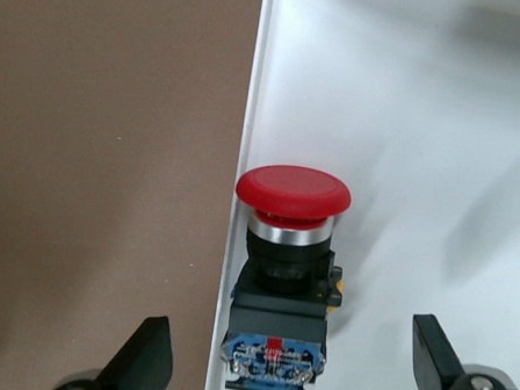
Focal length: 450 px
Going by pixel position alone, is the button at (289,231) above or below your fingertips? above
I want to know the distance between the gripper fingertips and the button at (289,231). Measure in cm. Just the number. 4.5
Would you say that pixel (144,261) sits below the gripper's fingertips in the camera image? no
